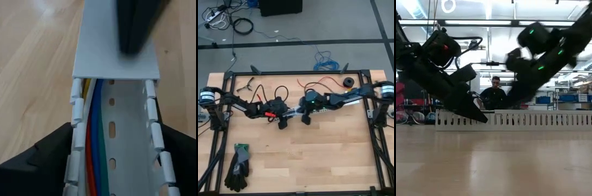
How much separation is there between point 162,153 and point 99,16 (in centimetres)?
9.9

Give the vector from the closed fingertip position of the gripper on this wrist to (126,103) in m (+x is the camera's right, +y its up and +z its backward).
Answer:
(0.011, 0.016, -0.030)

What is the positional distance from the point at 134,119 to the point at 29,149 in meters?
0.082

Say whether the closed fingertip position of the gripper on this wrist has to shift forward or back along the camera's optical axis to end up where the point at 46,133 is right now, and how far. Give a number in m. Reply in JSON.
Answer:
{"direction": "forward", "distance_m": 0.027}

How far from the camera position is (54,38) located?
0.201 metres

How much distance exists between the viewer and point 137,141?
12.2 centimetres

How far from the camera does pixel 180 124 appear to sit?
13.6 cm

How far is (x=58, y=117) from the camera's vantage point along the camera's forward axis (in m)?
0.144

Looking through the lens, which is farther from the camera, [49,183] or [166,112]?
[166,112]

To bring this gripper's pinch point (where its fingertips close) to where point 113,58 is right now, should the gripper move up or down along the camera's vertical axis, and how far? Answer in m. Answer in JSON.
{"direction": "up", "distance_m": 0.044}

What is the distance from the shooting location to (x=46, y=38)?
0.664 feet

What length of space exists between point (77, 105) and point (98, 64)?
0.028 meters

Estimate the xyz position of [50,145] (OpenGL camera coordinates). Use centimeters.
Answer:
(-2.0, -2.0, -7.3)

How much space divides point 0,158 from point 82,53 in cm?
9.5

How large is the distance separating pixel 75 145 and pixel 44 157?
0.071 ft

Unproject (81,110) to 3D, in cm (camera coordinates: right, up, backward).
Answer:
(-0.8, -0.7, -9.1)

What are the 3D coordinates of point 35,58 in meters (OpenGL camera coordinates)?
(-0.065, 0.040, -0.183)

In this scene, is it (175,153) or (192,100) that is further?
(192,100)

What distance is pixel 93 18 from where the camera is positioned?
12.5cm

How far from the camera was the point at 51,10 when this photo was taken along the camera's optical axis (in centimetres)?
23.6

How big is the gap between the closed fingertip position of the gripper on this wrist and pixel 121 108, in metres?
0.031

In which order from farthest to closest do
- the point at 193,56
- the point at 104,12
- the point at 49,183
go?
the point at 193,56 > the point at 104,12 > the point at 49,183

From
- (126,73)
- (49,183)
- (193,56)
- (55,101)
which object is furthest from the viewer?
(193,56)

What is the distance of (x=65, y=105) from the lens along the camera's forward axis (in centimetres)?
15.0

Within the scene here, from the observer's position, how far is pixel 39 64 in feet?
0.584

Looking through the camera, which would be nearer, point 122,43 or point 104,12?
point 122,43
